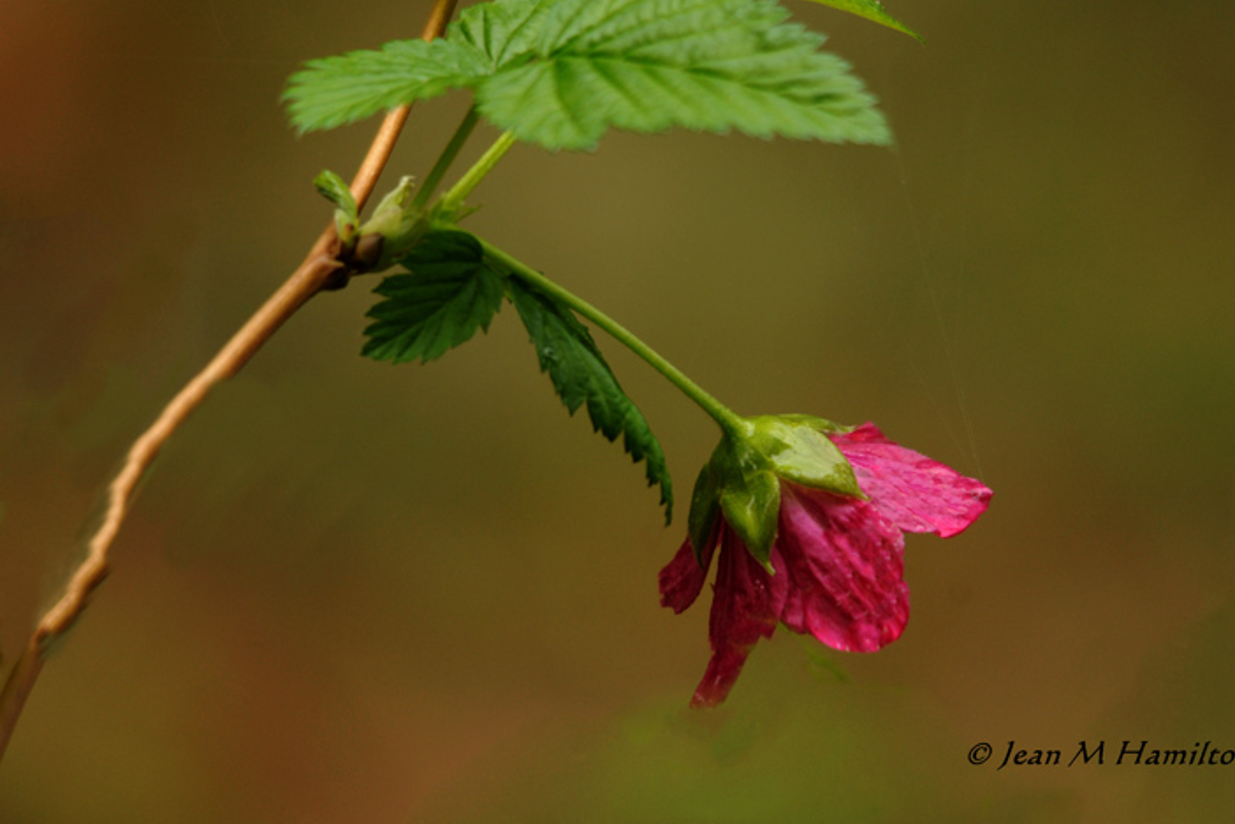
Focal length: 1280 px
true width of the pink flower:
2.9 centimetres.
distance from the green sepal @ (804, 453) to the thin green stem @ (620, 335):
2.1 centimetres.
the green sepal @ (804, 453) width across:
0.7 centimetres.
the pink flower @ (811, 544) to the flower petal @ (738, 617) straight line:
1.0 centimetres.
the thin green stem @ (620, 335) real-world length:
2.9 centimetres.
